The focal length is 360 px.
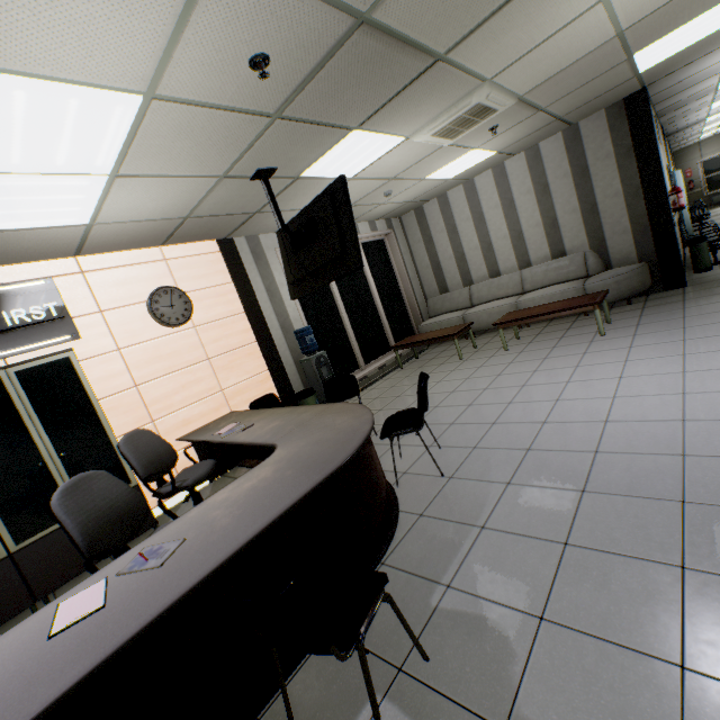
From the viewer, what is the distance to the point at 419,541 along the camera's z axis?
247 cm

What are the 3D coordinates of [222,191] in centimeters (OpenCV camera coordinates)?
(-152, -185, 396)

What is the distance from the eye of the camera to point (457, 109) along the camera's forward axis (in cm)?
393

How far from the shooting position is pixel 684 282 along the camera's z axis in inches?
244

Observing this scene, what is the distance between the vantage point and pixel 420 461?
3541 mm

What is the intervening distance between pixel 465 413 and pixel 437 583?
2433mm

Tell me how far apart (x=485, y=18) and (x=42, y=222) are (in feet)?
13.3

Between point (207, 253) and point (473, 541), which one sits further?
point (207, 253)

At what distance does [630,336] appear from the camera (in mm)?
4820

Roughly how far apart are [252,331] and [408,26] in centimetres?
438

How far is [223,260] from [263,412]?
2687 mm

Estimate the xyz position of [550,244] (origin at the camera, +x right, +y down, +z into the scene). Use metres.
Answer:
(3.85, -2.33, 7.28)

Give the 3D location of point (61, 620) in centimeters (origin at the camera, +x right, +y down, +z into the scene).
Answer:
(-136, 118, 164)

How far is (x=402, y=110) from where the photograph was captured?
3.60 m

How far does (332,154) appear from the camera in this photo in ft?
13.2

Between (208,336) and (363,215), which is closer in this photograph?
(208,336)

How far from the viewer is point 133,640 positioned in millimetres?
1371

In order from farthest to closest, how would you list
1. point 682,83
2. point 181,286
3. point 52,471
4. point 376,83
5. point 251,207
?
1. point 682,83
2. point 181,286
3. point 251,207
4. point 52,471
5. point 376,83

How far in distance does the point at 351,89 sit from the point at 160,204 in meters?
2.23

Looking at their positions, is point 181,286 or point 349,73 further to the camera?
point 181,286

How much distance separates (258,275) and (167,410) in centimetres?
260

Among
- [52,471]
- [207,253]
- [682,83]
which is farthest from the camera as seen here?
[682,83]

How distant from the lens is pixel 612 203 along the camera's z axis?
6445 millimetres
